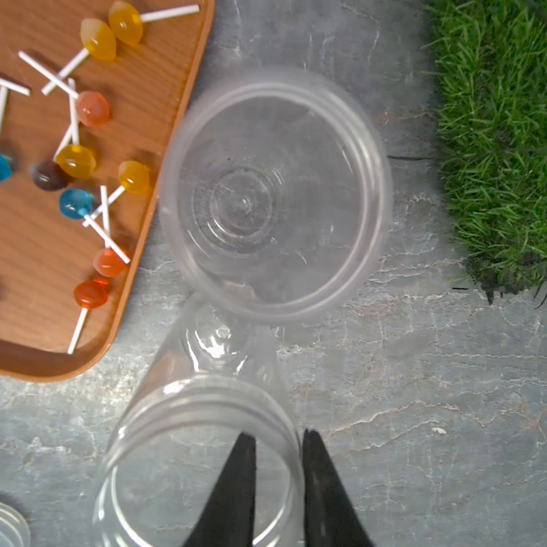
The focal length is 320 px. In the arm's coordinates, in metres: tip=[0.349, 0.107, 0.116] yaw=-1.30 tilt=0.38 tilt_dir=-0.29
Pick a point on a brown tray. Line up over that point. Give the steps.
Brown tray: at (3, 235)
Where the gripper would land: (243, 336)
Offset right in the picture: about -0.121 m
Offset up in the picture: about 0.058 m
Picture right, in the arm's axes = (cos(yaw), sin(yaw)) = (cos(-1.30), sin(-1.30)) = (0.267, -0.964)
Picture up, in the arm's axes = (-sin(yaw), cos(yaw)) = (0.964, 0.267)
Move = offset right * picture right + offset up * picture up = -0.121 * (0.267, -0.964) + 0.058 * (0.964, 0.267) = (0.024, 0.132) m
Target = tip + move = (0.349, 0.107) + (0.024, 0.132) = (0.373, 0.239) m
Distance to move = sqrt(0.024^2 + 0.132^2) = 0.134 m
Lined up before the move (within 0.02 m)? 0.134 >= 0.02, so no
